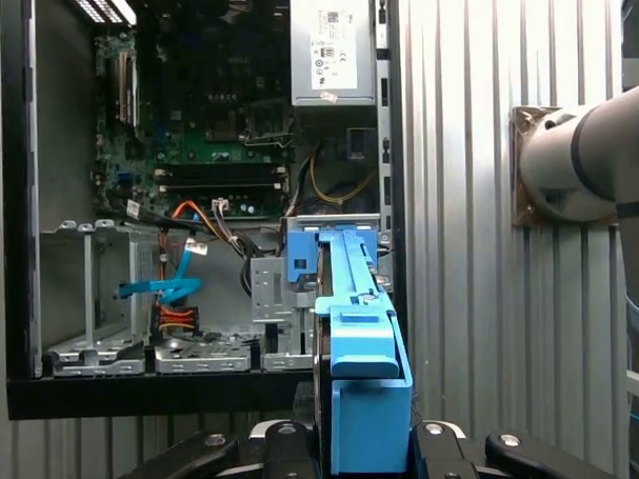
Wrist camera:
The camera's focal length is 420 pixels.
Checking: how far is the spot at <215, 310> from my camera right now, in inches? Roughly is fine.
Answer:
The spot at <215, 310> sits about 22 inches away.
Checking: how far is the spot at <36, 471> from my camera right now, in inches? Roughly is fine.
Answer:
The spot at <36, 471> sits about 21 inches away.
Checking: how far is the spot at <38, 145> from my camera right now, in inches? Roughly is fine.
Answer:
The spot at <38, 145> sits about 16 inches away.
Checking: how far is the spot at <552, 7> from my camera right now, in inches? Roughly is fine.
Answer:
The spot at <552, 7> sits about 22 inches away.
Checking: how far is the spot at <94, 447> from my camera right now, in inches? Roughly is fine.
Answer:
The spot at <94, 447> sits about 21 inches away.
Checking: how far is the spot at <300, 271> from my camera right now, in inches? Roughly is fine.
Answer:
The spot at <300, 271> sits about 15 inches away.
